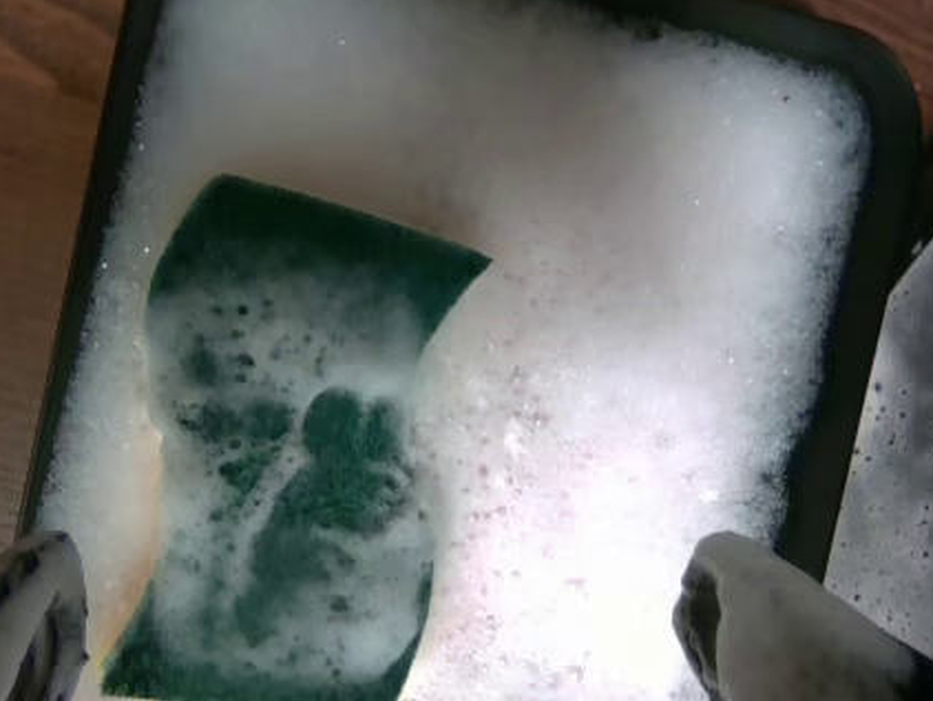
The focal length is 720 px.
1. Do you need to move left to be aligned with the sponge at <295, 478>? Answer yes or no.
yes
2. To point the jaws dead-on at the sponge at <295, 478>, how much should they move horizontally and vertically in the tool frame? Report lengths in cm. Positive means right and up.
[-2.0, -3.0]
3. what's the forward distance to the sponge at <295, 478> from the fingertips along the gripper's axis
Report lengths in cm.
5.8
